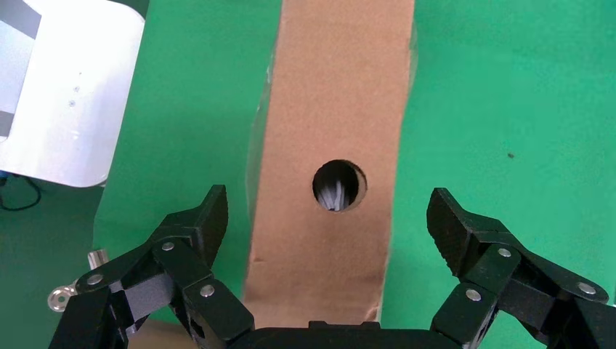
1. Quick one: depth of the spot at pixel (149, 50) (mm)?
approx. 365 mm
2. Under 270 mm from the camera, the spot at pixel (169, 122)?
no
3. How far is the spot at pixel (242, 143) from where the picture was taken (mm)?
approx. 359 mm
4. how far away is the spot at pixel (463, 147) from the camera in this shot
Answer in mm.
approx. 352 mm
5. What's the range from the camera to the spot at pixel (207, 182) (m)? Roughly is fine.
approx. 0.36 m
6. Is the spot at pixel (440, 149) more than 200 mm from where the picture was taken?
yes
